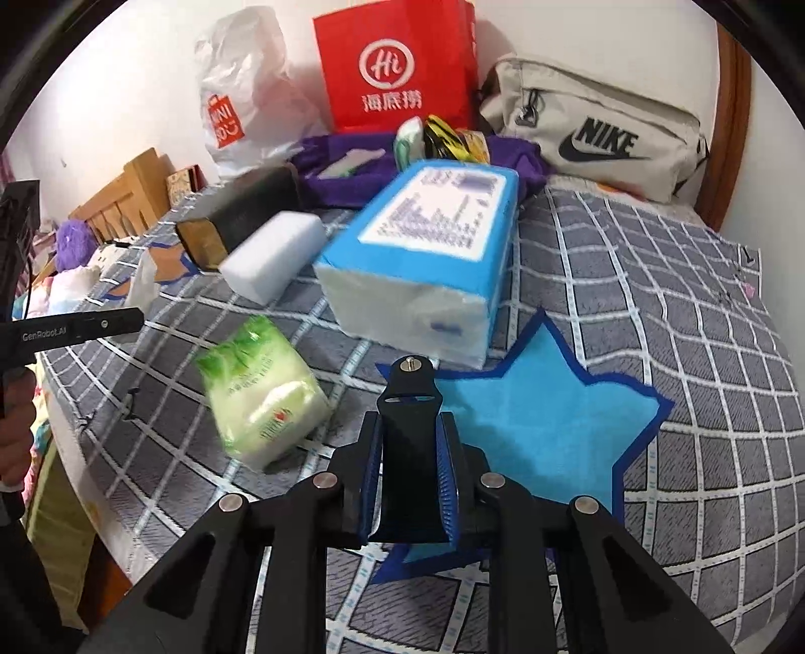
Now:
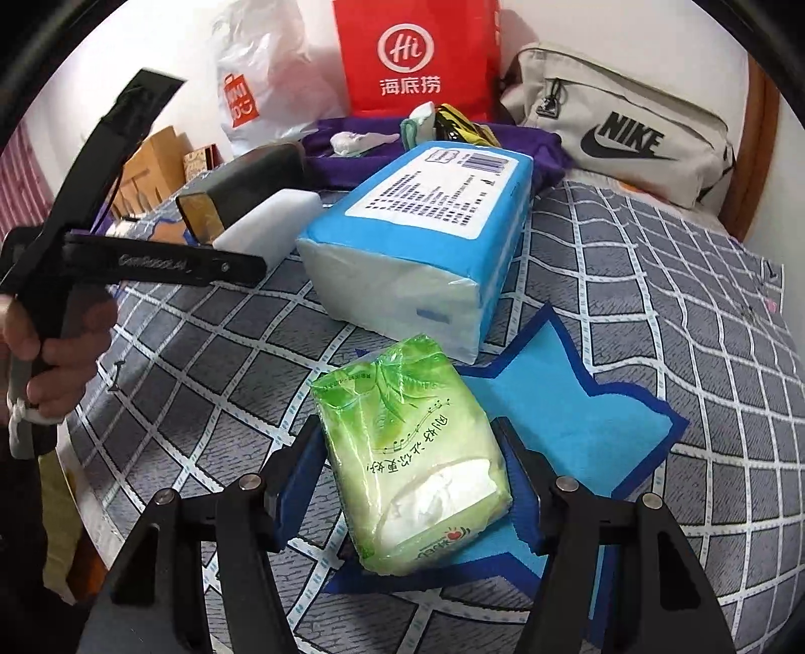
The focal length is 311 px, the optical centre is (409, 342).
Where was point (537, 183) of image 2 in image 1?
[522, 195]
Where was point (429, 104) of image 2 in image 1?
[416, 121]
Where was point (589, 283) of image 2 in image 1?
[576, 286]
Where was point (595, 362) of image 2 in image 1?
[587, 356]
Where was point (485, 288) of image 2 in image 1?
[490, 301]
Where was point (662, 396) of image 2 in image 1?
[648, 382]
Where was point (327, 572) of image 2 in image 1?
[373, 565]
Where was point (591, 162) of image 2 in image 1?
[570, 167]
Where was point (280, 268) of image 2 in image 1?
[289, 290]
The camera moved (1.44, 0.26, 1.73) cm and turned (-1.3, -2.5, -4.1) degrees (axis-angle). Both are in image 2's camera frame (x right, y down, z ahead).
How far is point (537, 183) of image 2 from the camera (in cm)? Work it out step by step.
Match in image 1: (522, 195)
Lens distortion: too large to triangulate
Depth by eye: about 21.8 cm
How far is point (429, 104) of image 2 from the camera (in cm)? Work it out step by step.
Match in image 1: (416, 121)
Lens distortion: too large to triangulate
Depth by eye: about 25.5 cm
